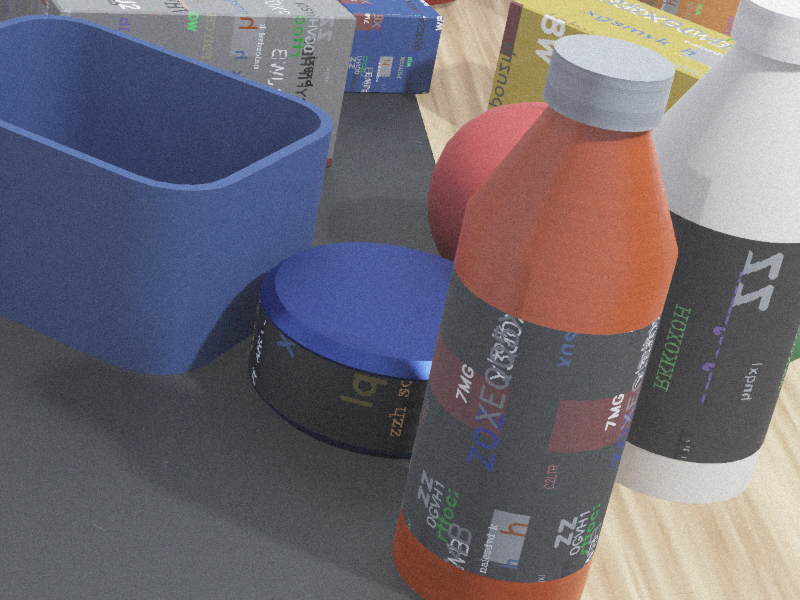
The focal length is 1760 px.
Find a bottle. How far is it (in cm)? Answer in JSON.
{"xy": [544, 339], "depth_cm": 43.1}
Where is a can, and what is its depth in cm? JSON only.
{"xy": [350, 343], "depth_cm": 52.2}
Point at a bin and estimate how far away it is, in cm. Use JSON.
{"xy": [131, 233], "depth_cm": 53.3}
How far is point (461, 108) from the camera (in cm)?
81.0
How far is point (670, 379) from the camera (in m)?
0.524
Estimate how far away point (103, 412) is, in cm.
52.9
